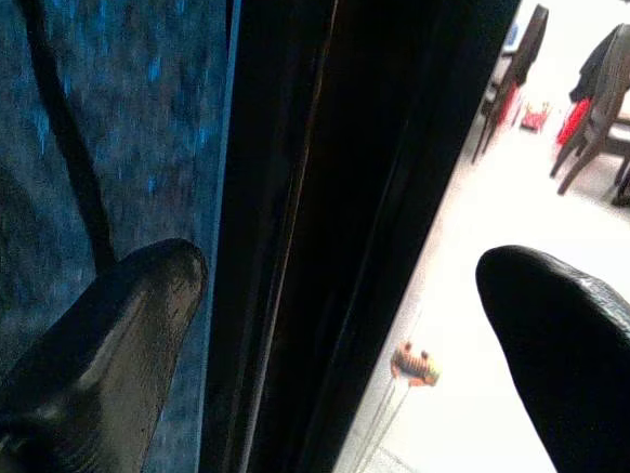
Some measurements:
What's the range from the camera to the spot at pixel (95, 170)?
Approximately 108 mm
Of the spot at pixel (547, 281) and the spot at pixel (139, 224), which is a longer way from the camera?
The spot at pixel (139, 224)
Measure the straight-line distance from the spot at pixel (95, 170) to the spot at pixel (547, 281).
Approximately 105 mm
